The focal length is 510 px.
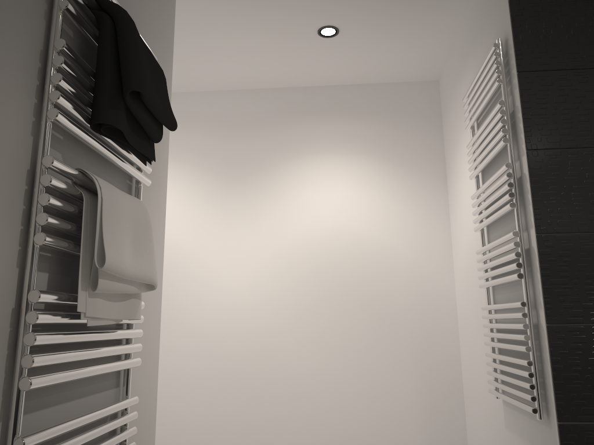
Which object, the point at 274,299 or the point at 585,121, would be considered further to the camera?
the point at 274,299

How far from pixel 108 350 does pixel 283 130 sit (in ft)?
6.94

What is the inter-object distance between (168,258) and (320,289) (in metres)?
0.88

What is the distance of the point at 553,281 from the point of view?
1.59m

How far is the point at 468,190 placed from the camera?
7.97ft

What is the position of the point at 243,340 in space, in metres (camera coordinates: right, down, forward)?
(-0.29, 0.73, 2.79)

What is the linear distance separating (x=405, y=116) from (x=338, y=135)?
405 mm

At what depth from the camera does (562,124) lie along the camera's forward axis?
1699 mm

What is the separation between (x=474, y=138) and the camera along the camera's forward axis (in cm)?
212

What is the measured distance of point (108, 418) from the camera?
46.8 inches

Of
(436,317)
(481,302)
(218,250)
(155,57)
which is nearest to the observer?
(155,57)

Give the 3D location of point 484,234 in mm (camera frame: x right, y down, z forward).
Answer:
(782, 120, 2144)

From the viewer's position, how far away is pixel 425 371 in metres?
2.68

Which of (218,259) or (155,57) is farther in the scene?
(218,259)

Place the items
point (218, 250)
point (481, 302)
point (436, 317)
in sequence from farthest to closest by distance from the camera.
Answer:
point (218, 250) → point (436, 317) → point (481, 302)

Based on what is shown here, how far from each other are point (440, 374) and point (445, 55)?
1.69 meters

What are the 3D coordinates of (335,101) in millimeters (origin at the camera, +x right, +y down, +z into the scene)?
(230, -619, 3061)

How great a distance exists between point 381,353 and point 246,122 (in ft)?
5.01

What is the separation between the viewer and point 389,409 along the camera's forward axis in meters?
2.66

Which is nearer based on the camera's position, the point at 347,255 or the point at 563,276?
the point at 563,276

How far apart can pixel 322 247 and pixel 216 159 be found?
0.82 metres

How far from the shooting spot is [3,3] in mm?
849

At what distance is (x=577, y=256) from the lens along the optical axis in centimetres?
160
